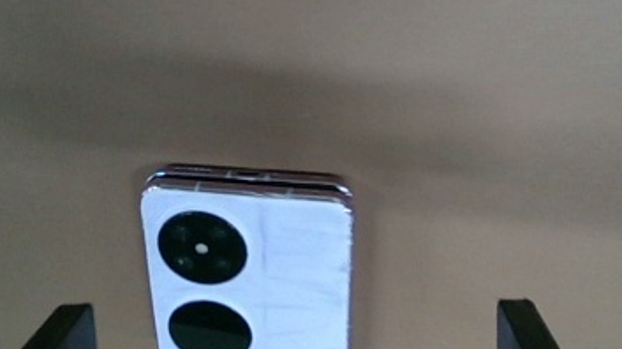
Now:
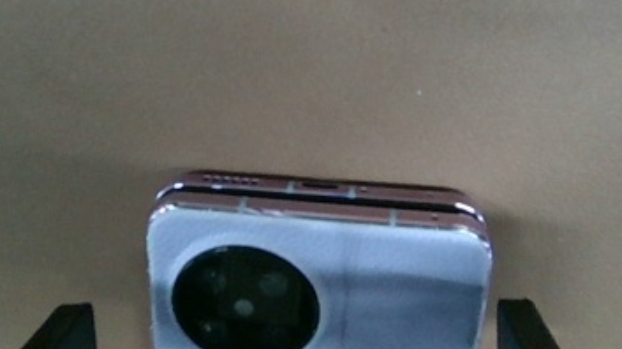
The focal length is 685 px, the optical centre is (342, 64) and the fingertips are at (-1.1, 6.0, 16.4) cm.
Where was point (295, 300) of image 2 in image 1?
[232, 244]
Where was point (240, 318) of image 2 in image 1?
[199, 255]
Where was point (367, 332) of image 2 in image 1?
[279, 264]
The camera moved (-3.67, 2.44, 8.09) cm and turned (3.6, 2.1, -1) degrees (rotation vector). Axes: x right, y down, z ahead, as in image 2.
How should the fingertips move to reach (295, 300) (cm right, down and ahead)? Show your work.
Match in image 1: (232, 244)
Lens distortion: small
With the camera's turn undone = (232, 244) rotated by (-3.6, -2.1, 1) degrees = (200, 290)
Shift in x = 200 − 295 = -95 px
Pixels from centre = 200 − 342 = -142 px
Depth = (focal length × move right − pixels from centre × move ahead) ÷ shift = (685 × (-3.67) − (-142) × 8.09) ÷ (-95) = (-2513.95 − (-1148.78)) ÷ (-95) = -1365.17 ÷ (-95) = 14.4 cm
Right of the camera = (x − centre x) × depth ÷ focal length = (295 − 342) × 14.4 ÷ 685 = -1.0 cm
Down from the camera = (y − centre y) × depth ÷ focal length = (300 − 64) × 14.4 ÷ 685 = 5.0 cm
Offset = (right, down, depth) − fingertips = (-1.0, 5.0, 14.4) − (-1.1, 6.0, 16.4) = (0.1, -1.0, -2.0) cm
Between the fingers? maybe
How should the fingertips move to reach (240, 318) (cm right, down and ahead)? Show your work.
Match in image 1: (199, 255)
Lens distortion: small
With the camera's turn undone = (199, 255) rotated by (-3.6, -2.1, 1) degrees = (166, 301)
Shift in x = 166 − 240 = -74 px
Pixels from centre = 166 − 342 = -176 px
Depth = (focal length × move right − pixels from centre × move ahead) ÷ shift = (685 × (-3.67) − (-176) × 8.09) ÷ (-74) = (-2513.95 − (-1423.84)) ÷ (-74) = -1090.11 ÷ (-74) = 14.7 cm
Right of the camera = (x − centre x) × depth ÷ focal length = (240 − 342) × 14.7 ÷ 685 = -2.2 cm
Down from the camera = (y − centre y) × depth ÷ focal length = (318 − 64) × 14.7 ÷ 685 = 5.5 cm
Offset = (right, down, depth) − fingertips = (-2.2, 5.5, 14.7) − (-1.1, 6.0, 16.4) = (-1.1, -0.5, -1.7) cm
Between the fingers? yes
